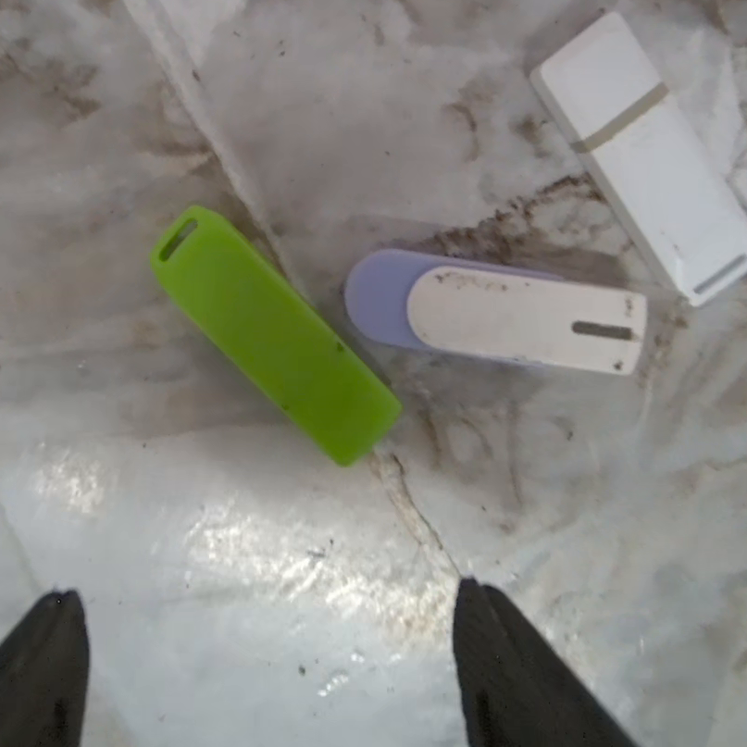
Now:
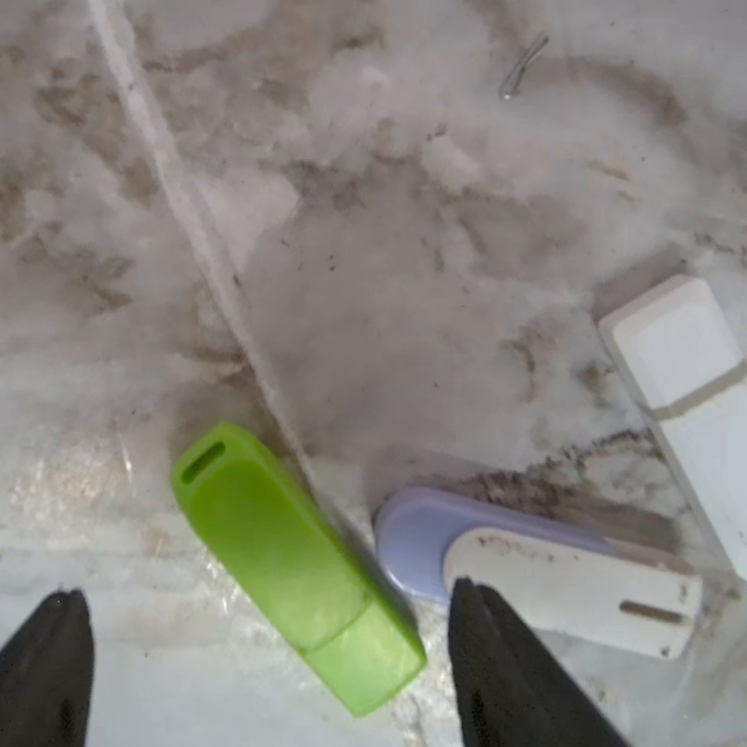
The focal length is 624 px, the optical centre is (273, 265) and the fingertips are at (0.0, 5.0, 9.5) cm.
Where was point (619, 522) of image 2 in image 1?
[568, 265]
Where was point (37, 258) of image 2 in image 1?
[10, 75]
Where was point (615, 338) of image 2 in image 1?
[544, 80]
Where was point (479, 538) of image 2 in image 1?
[436, 276]
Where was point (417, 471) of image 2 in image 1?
[378, 238]
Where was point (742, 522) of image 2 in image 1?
[676, 235]
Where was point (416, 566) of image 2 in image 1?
[382, 314]
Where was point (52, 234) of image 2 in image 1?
[22, 51]
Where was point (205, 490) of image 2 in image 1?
[182, 264]
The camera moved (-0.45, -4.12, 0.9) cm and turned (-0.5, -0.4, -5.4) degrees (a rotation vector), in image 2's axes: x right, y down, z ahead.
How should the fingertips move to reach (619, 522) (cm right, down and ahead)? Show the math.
Same point in image 1: (568, 265)
Lens distortion: small
Without the rotation = (568, 265) rotated by (0.5, 0.4, 5.4) degrees = (572, 288)
Shift in y = 288 − 522 = -234 px
Pixels from centre = 288 − 265 = 23 px
Depth = (focal length × move down − pixels from centre × move ahead) ÷ shift = (624 × (-4.12) − 23 × 0.9) ÷ (-234) = (-2570.88 − 20.7) ÷ (-234) = -2591.58 ÷ (-234) = 11.1 cm
Right of the camera ≈ 6.2 cm
Down from the camera ≈ 4.3 cm
From the fingertips = (right, down, depth) − fingertips = (6.2, 4.3, 11.1) − (0.0, 5.0, 9.5) = (6.2, -0.7, 1.6) cm
Between the fingers? no
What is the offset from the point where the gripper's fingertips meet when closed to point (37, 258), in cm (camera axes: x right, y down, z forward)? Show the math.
Same point in image 1: (10, 75)
Lens distortion: small
Without the rotation = (10, 75) rotated by (0.5, 0.4, 5.4) degrees = (34, 46)
Shift in y = 46 − 258 = -212 px
Pixels from centre = 46 − 265 = -219 px
Depth = (focal length × move down − pixels from centre × move ahead) ÷ shift = (624 × (-4.12) − (-219) × 0.9) ÷ (-212) = (-2570.88 − (-197.1)) ÷ (-212) = -2373.78 ÷ (-212) = 11.2 cm
Right of the camera = (x − centre x) × depth ÷ focal length = (37 − 273) × 11.2 ÷ 624 = -4.2 cm
Down from the camera = (y − centre y) × depth ÷ focal length = (258 − 265) × 11.2 ÷ 624 = -0.1 cm
From the fingertips = (right, down, depth) − fingertips = (-4.2, -0.1, 11.2) − (0.0, 5.0, 9.5) = (-4.2, -5.1, 1.7) cm
Between the fingers? no
